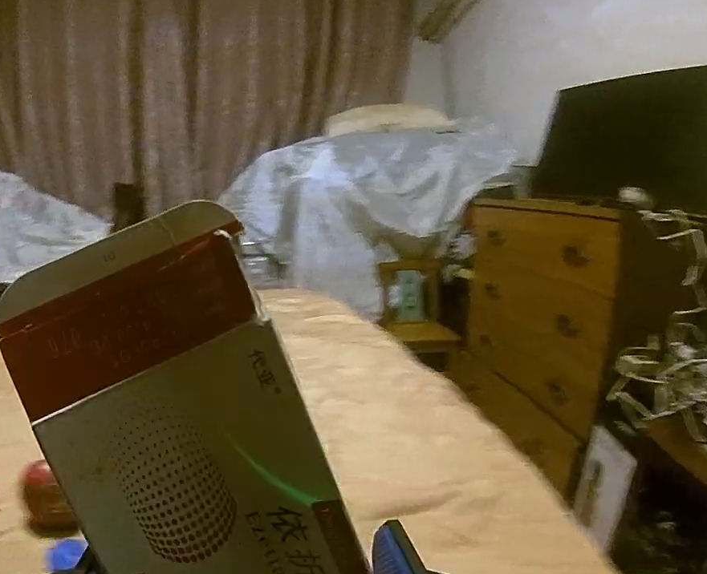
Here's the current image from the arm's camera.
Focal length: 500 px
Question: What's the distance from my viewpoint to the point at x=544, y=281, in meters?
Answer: The distance from the camera to the point at x=544, y=281 is 1.365 meters.

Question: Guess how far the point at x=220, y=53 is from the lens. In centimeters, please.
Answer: Relative to the camera, the point at x=220, y=53 sits at a depth of 238.2 centimeters.

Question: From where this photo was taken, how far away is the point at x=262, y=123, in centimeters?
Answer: Relative to the camera, the point at x=262, y=123 sits at a depth of 251.9 centimeters.

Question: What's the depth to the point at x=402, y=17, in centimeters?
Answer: Measured from the camera, the point at x=402, y=17 is 265.8 centimeters away.

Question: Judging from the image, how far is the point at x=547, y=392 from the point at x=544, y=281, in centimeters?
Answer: The point at x=547, y=392 and the point at x=544, y=281 are 31.3 centimeters apart.

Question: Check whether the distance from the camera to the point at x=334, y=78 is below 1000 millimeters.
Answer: no

